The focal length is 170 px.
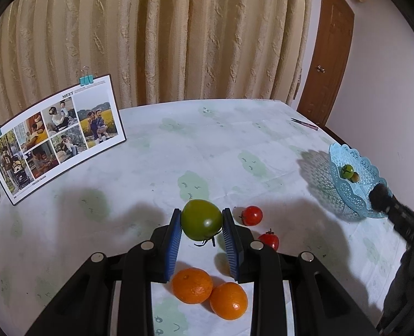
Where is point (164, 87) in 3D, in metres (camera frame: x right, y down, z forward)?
(-0.198, -0.383, 0.717)

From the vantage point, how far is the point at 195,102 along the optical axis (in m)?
0.44

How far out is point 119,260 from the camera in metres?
0.07

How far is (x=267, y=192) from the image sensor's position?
0.26 m

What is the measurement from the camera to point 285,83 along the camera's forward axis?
978 mm

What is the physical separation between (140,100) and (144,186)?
25.33 inches

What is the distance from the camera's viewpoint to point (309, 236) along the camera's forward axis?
0.20m

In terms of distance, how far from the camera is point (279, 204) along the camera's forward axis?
241 millimetres

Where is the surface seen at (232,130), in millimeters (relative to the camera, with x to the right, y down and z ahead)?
(59, -86, 382)

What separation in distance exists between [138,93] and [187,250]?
752 mm

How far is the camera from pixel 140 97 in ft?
2.34

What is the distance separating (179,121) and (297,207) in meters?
0.31

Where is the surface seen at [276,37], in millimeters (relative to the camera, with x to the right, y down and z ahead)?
(436, -812, 749)

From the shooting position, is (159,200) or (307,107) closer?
(159,200)

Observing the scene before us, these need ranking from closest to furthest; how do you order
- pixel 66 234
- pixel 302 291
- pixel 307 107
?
pixel 302 291
pixel 66 234
pixel 307 107

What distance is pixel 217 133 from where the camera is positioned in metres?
0.36

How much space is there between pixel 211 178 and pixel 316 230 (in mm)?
191

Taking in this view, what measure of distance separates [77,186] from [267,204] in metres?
0.31

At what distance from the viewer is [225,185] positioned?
259mm

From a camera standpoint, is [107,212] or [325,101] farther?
[325,101]

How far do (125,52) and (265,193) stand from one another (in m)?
0.70

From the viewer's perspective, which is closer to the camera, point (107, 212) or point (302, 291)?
point (302, 291)

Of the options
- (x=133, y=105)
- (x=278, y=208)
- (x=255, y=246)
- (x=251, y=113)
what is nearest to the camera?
(x=255, y=246)
